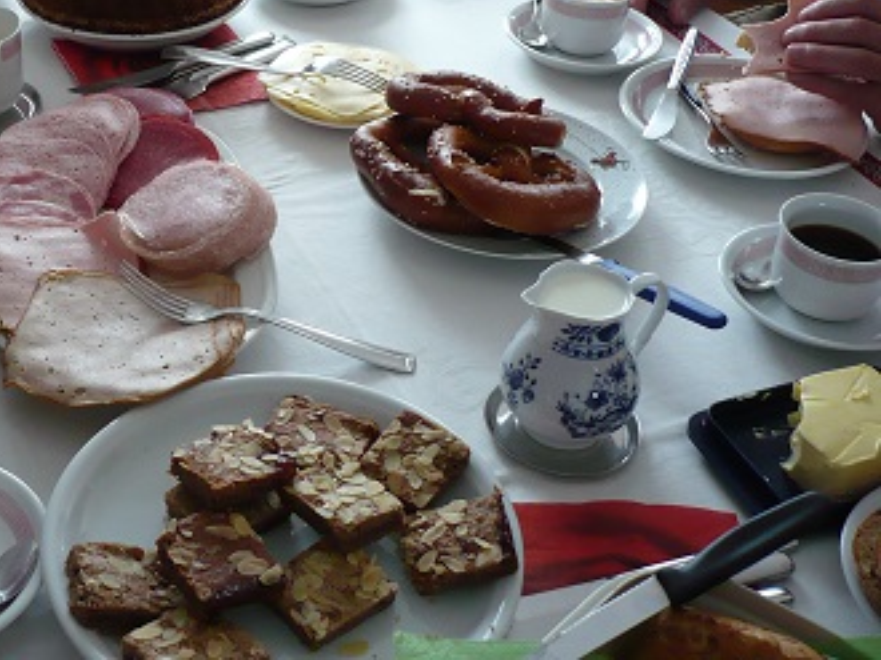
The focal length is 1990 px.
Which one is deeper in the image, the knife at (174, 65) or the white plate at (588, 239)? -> knife
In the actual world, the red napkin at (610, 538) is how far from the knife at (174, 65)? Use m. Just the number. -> 0.559
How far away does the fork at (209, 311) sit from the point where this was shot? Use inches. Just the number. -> 48.3
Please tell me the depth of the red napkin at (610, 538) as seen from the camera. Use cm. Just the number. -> 110.1
